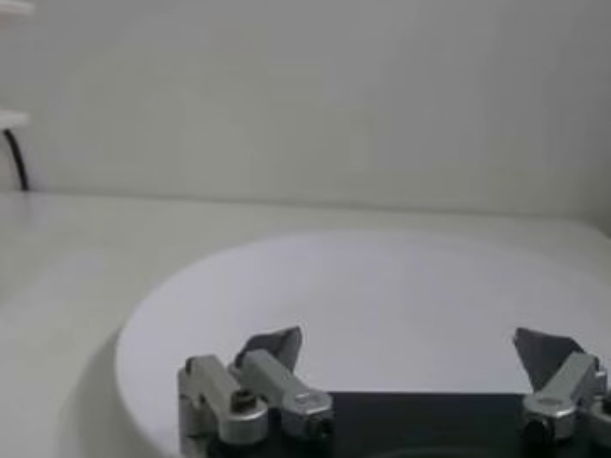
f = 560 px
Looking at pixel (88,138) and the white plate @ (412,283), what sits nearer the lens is the white plate @ (412,283).
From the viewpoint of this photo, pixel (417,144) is 24.7 inches away.
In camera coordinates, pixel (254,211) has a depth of 24.9 inches.
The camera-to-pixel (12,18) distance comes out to 12.7 inches.
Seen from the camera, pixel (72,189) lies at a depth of 26.2 inches.
